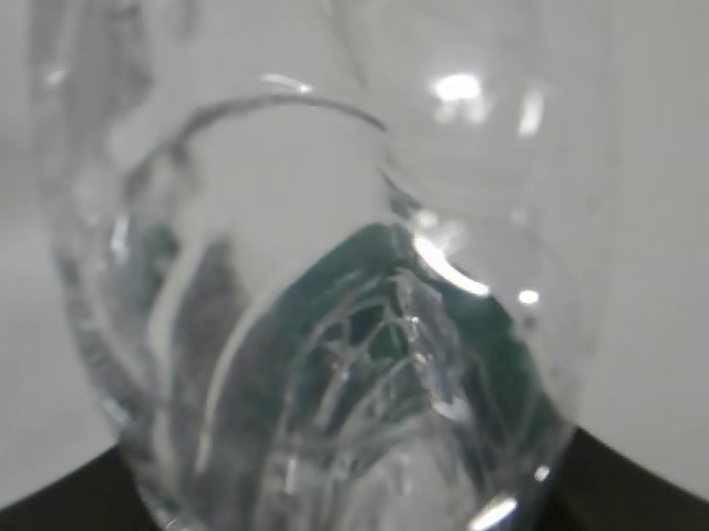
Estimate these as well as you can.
point [617, 418] observed depth: 34.9cm
distance from camera to point [664, 395]: 34.8cm
measured distance point [2, 393] to point [29, 287]: 4.5cm
larger camera distance point [2, 393] or point [102, 431]: point [102, 431]
sensor-to-point [50, 341] distance: 24.6cm
point [14, 32] depth estimate: 24.9cm
